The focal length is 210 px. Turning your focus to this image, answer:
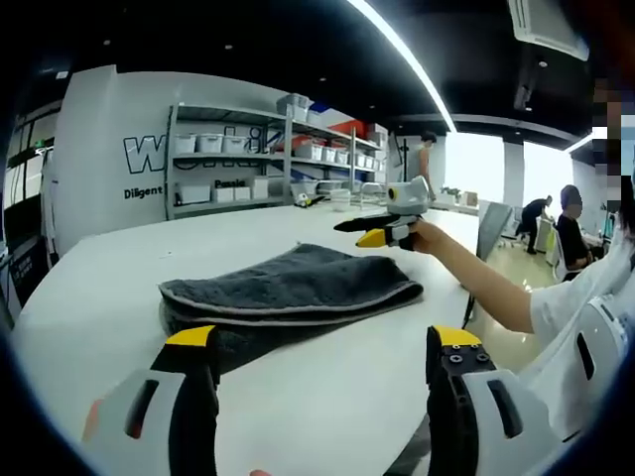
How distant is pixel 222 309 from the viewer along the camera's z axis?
0.184 meters

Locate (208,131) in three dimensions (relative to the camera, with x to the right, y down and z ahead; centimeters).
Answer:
(-151.8, -143.3, 227.3)

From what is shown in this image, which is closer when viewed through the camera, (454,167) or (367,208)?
(367,208)

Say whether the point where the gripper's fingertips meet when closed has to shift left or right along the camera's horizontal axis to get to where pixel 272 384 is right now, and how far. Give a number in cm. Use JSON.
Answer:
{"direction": "left", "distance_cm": 4.2}

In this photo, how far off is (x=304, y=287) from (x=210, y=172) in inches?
110.47

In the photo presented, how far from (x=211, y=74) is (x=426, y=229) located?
10.935 ft

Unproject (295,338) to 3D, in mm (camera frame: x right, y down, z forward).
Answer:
(-30, 115, 220)

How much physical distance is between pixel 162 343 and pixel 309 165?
3861 mm

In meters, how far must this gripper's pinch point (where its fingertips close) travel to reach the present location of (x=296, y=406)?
0.090

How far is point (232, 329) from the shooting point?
0.599ft

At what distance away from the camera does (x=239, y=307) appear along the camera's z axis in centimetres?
19.8

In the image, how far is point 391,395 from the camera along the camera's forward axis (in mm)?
140

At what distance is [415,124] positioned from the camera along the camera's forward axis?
5188 mm

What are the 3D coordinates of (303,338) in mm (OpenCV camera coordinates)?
(-21, 115, 221)

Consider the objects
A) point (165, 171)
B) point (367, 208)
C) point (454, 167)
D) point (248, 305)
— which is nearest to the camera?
point (248, 305)

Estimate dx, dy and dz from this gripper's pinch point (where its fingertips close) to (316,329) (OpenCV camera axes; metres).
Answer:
(-0.004, 0.061, 0.114)

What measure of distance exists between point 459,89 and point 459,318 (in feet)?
15.300

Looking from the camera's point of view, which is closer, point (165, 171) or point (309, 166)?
point (165, 171)

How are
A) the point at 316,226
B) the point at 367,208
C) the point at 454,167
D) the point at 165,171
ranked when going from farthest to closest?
1. the point at 454,167
2. the point at 165,171
3. the point at 367,208
4. the point at 316,226

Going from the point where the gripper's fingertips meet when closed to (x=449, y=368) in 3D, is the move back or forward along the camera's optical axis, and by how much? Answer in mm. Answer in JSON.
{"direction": "back", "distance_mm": 60}

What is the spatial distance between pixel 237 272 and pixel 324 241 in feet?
1.029

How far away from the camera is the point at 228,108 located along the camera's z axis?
1912 millimetres

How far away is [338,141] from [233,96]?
2.291 m

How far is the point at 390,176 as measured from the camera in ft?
18.058

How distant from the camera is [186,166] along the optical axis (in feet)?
7.106

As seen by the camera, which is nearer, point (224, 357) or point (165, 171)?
point (224, 357)

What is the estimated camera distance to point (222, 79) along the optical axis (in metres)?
2.158
